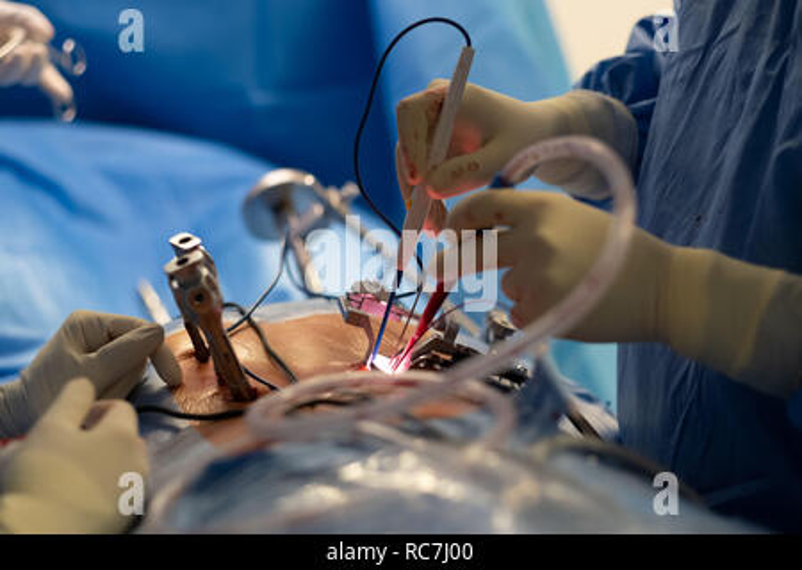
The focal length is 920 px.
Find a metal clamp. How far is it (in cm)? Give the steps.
Location: (207, 316)
Edge pixels: (171, 241), (239, 399)
Span in pixels = sqrt((239 - 171)**2 + (399 - 241)**2) = 172 px
True span ~ 11.4 cm
Distance from the camera = focal length * true span / span in pixels = 920 * 11.4 / 172 = 61.0 cm
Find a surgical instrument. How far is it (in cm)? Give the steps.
Location: (421, 189)
Edge pixels: (368, 364), (467, 47)
Span in pixels = sqrt((467 - 368)**2 + (364 - 47)**2) = 332 px
True span ~ 22.7 cm
Distance from the camera = focal length * true span / span in pixels = 920 * 22.7 / 332 = 62.9 cm
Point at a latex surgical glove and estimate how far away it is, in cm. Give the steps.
Location: (505, 139)
Edge pixels: (396, 148), (637, 129)
Span in pixels = sqrt((637 - 396)**2 + (148 - 129)**2) = 242 px
True span ~ 17.7 cm
Distance from the camera = focal length * true span / span in pixels = 920 * 17.7 / 242 = 67.3 cm
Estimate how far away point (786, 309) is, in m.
0.52
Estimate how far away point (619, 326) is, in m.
0.55
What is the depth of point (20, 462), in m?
0.49
